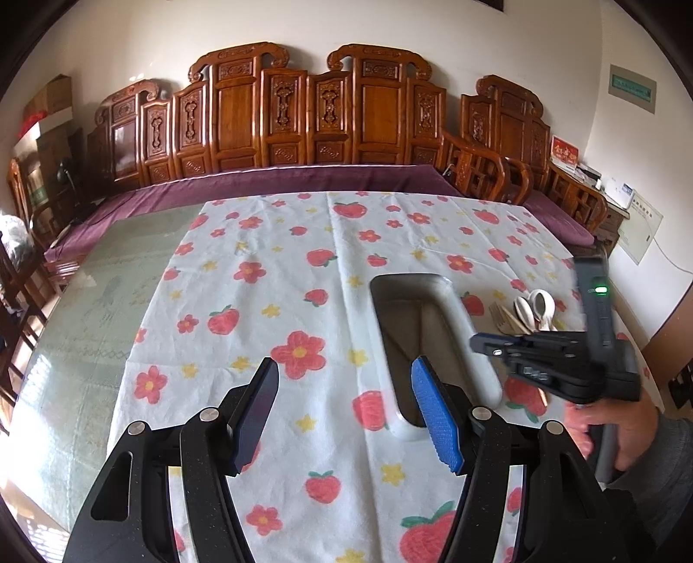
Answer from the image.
Question: Depth to the spot at pixel (484, 383), please. (in inches)
Answer: I'd say 10.7 inches.

Question: Let me know the depth of the tablecloth @ (277, 277). (in inches)
Answer: Roughly 16.8 inches from the viewpoint.

Question: Am I right that the purple cushion @ (269, 182) is closer to the camera than the long metal tray @ (442, 348), or not?
Answer: No.

Question: Give the 3D distance separating the long metal tray @ (442, 348) and the purple cushion @ (269, 182). (in inches)
Answer: approx 37.2 inches

Question: how far away is the tablecloth @ (277, 277) from the spot at pixel (381, 437)
(in inches)
Answer: Best guess: 11.4 inches.

Question: delta depth the spot at pixel (369, 147) vs the spot at pixel (262, 256)? (in inches)
Answer: by 27.7 inches

Question: Estimate the camera's range to the spot at pixel (381, 437). (in inches)
Answer: Looks like 10.1 inches.

Question: Which is nearer to the camera, would you say: the spot at pixel (501, 134) or the spot at pixel (146, 126)?
Answer: The spot at pixel (146, 126) is the nearer one.

